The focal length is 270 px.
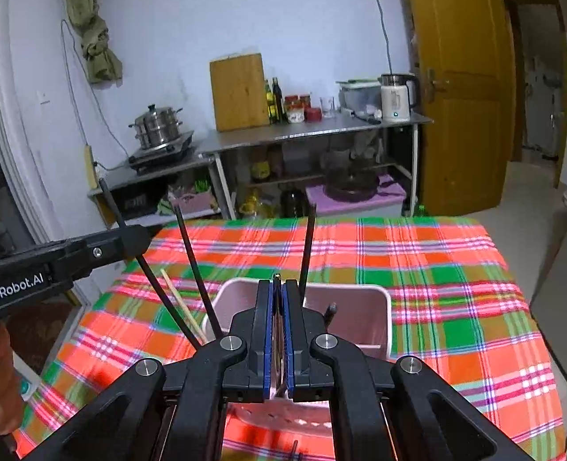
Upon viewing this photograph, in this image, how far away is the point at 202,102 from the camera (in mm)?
1471

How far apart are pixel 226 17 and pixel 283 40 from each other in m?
0.37

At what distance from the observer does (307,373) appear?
0.234 feet

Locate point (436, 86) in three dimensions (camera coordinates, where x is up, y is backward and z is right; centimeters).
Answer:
(76.8, -115.4, 84.0)

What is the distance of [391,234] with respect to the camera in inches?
19.77

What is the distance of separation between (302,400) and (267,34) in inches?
66.84

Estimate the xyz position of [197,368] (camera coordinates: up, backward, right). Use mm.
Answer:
(-39, -67, -24)

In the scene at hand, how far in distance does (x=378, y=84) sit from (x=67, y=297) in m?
2.10

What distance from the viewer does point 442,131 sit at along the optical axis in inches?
50.77

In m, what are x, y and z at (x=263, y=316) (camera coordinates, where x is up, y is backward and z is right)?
(-0.031, -0.094, -0.007)

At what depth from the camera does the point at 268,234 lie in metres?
0.57

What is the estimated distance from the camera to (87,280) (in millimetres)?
1158

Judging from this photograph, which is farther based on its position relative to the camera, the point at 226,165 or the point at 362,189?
the point at 226,165

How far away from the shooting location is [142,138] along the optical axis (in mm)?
1237

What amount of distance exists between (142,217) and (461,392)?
60.99 inches

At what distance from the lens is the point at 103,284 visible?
125.7 cm

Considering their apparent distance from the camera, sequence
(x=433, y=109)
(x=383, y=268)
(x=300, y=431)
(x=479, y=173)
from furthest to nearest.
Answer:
1. (x=479, y=173)
2. (x=433, y=109)
3. (x=383, y=268)
4. (x=300, y=431)

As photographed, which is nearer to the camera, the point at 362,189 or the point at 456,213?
the point at 362,189

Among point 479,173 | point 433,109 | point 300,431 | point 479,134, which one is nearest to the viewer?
point 300,431

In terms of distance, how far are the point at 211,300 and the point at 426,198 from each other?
59.25 inches

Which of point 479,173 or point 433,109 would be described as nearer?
point 433,109

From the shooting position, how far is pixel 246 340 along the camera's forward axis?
0.08 metres

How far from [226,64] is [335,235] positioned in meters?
1.33
